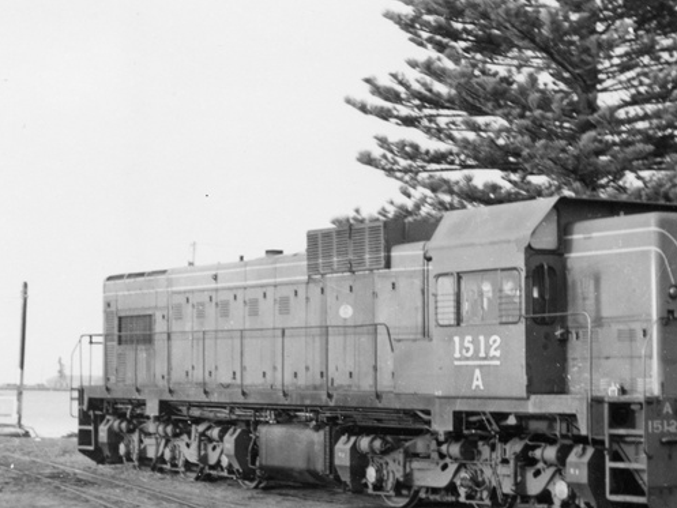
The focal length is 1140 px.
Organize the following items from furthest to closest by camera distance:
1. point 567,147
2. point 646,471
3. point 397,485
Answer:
point 567,147
point 397,485
point 646,471

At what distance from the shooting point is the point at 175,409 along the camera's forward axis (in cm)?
1961

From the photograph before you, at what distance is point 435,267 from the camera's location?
45.9 ft

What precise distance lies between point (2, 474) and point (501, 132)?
12.6 m

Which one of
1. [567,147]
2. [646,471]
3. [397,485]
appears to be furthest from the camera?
[567,147]

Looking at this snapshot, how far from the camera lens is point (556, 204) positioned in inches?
515

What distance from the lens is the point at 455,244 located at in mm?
13708

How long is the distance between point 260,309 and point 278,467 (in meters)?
2.59

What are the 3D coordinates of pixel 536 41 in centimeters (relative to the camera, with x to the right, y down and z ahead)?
(416, -448, 2405)

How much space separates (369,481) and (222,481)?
476 cm

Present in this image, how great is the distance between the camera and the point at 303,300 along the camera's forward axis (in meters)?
16.9

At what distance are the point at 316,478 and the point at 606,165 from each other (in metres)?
10.2

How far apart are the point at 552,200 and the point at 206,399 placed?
297 inches

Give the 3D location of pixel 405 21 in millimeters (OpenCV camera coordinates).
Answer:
(1567, -5457, 26839)

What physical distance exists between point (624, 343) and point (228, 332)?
782 centimetres

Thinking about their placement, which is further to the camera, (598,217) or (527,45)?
(527,45)

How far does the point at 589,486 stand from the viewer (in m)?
12.0

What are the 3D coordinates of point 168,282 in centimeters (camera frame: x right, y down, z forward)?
(-303, 51, 2038)

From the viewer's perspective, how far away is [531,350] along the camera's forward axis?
42.0 ft

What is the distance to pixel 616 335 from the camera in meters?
12.6

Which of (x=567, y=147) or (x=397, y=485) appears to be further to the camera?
(x=567, y=147)

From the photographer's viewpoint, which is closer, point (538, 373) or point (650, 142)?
point (538, 373)

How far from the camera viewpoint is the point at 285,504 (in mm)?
15448
